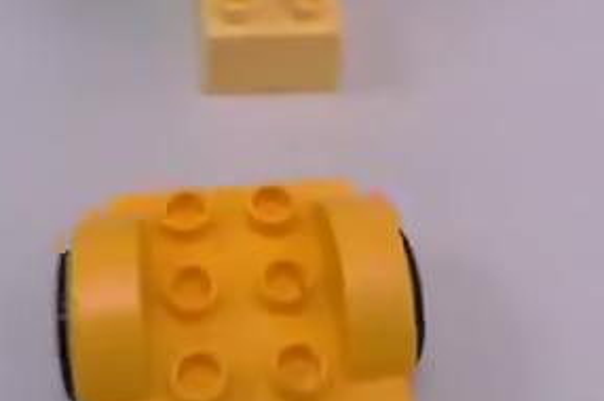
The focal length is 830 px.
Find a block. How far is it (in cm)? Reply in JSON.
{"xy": [269, 11], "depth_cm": 19.2}
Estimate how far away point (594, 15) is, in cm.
22.1
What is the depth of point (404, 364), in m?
0.133
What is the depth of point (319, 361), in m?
0.132
